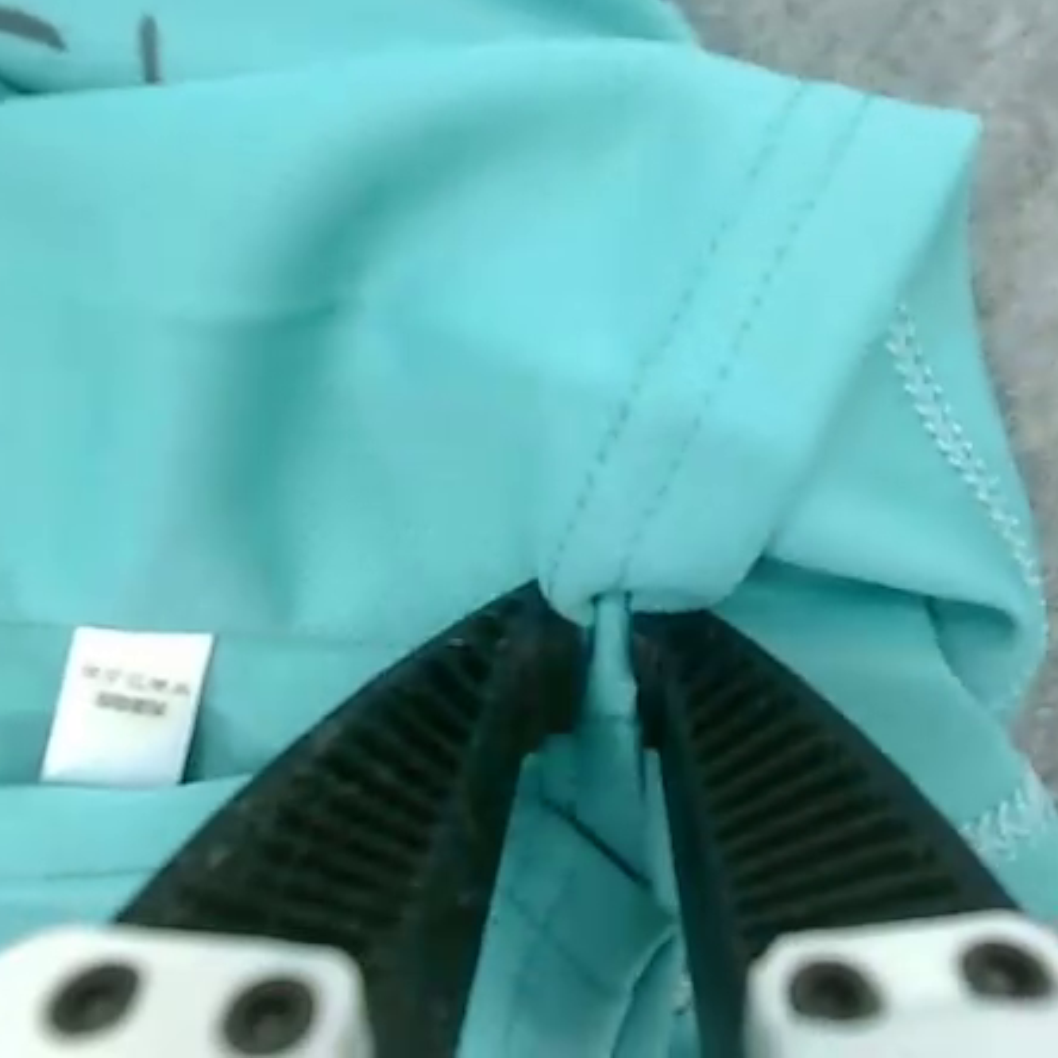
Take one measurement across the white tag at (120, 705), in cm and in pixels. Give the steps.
True size ≈ 1.7 cm
Edges: (59, 691), (194, 722)
Size in pixels = √((194 − 59)² + (722 − 691)²) = 139 px
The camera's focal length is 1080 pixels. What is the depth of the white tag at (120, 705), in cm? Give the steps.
Depth = focal length × true size ÷ size in pixels = 1080 × 1.7 ÷ 139 = 13.2 cm
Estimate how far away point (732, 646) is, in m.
0.117
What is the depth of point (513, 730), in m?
0.113
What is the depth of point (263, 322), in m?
0.128
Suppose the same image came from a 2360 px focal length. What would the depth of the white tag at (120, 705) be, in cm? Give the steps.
Depth = focal length × true size ÷ size in pixels = 2360 × 1.7 ÷ 139 = 28.9 cm
